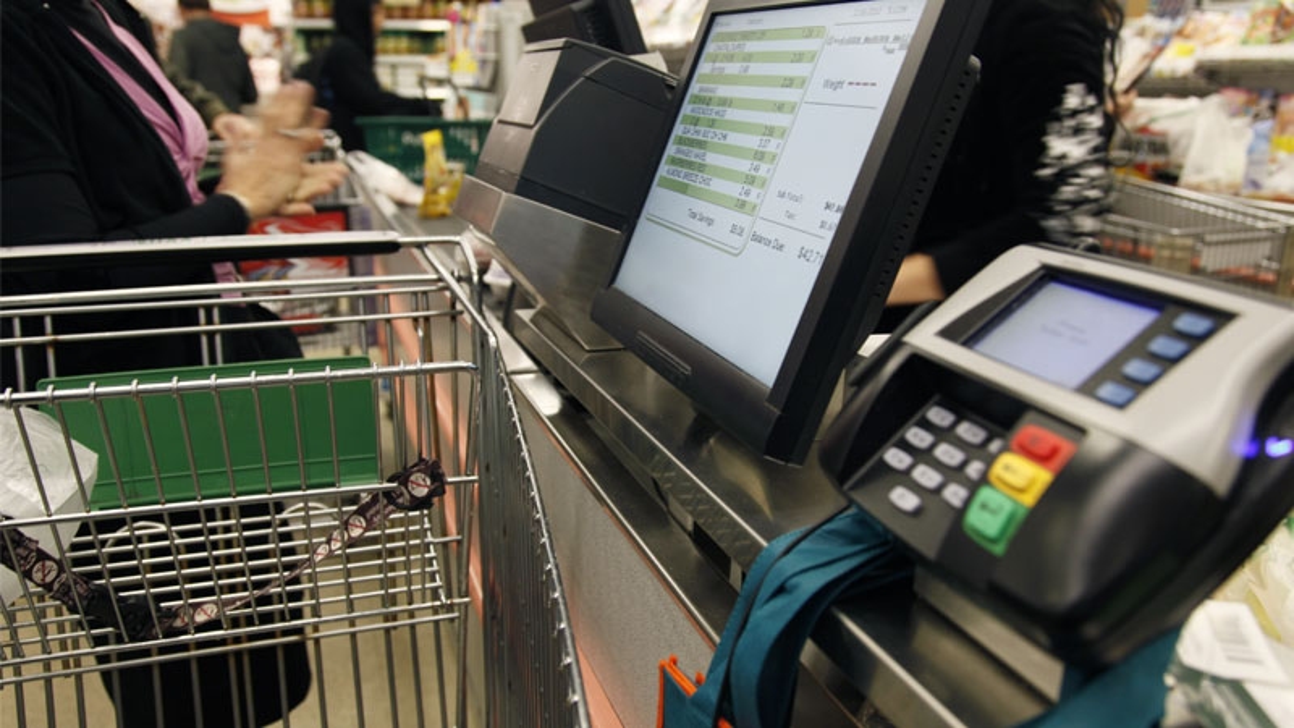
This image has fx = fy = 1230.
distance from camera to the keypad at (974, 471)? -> 547 mm
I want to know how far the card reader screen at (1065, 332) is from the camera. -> 566 mm
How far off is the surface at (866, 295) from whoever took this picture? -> 679 mm
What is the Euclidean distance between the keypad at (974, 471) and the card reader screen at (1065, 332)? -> 80 mm
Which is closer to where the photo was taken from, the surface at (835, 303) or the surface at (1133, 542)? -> the surface at (1133, 542)
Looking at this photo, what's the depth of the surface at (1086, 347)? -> 554 mm
